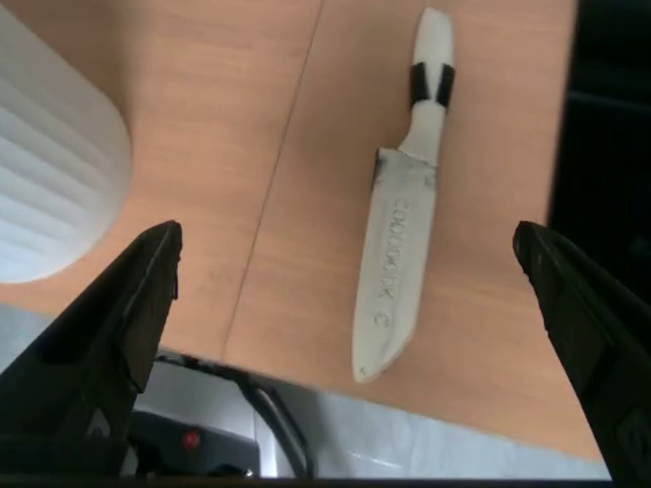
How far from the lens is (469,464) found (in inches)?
39.34

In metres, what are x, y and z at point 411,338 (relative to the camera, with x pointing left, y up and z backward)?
(-0.058, -0.064, -0.301)

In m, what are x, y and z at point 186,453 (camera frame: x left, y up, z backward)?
(0.218, -0.328, -0.689)

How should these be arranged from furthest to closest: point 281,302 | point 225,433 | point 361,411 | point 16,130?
point 361,411 → point 225,433 → point 281,302 → point 16,130

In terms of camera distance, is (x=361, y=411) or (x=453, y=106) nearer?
(x=453, y=106)

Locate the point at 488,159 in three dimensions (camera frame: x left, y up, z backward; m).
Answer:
(-0.122, 0.063, -0.334)

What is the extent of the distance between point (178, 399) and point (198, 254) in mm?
473

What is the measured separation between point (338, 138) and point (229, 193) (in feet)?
0.31

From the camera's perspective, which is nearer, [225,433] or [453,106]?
[453,106]

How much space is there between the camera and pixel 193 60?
372 mm

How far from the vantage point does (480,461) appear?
99.9 centimetres

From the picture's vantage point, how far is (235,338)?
307 mm

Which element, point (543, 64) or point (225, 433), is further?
point (225, 433)

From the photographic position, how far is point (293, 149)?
345 millimetres

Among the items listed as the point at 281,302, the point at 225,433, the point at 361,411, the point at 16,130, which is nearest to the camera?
the point at 16,130

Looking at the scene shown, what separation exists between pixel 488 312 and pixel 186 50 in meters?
0.32

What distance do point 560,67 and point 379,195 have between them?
0.18m

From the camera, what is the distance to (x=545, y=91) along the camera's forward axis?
0.35 m

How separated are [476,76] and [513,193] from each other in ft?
0.33

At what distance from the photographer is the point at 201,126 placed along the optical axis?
35.4 centimetres

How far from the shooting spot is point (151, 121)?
35.8 cm

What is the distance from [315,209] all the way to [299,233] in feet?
0.07

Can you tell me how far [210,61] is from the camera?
1.217 feet
